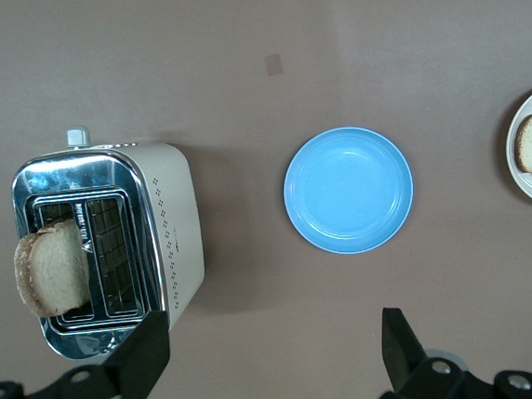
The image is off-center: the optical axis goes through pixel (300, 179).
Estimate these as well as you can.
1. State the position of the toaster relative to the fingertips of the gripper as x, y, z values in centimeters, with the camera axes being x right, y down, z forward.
[-18.0, -4.3, 23.3]
